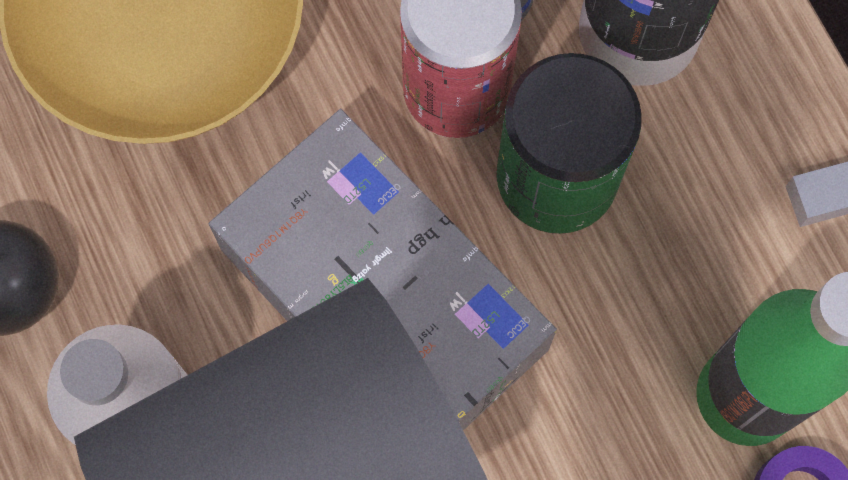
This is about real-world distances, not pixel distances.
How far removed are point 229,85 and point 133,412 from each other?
50.8 centimetres

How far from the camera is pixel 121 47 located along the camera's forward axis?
954 mm

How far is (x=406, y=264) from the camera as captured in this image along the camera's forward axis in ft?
2.815

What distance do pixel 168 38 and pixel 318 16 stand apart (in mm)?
94

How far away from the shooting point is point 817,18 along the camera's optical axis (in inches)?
37.94

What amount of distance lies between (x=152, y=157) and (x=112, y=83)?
0.053 m

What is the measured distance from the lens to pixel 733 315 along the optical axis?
91.2cm

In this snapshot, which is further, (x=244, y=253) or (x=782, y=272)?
(x=782, y=272)

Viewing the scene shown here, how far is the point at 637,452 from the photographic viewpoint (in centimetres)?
89.1

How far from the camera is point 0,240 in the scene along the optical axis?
86.0 cm

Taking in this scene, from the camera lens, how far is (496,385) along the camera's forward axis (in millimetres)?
840

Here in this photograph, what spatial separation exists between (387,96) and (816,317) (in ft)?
1.155

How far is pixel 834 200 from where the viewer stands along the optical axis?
0.911 m

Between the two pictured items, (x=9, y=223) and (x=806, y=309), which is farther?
(x=9, y=223)

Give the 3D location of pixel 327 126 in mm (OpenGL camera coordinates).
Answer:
(-55, 65, -880)

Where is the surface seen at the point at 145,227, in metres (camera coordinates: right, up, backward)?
(-0.168, 0.008, -0.927)

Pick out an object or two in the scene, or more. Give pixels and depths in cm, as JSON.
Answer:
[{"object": "can", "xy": [566, 142], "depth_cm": 82.5}]

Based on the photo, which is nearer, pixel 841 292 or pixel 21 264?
pixel 841 292
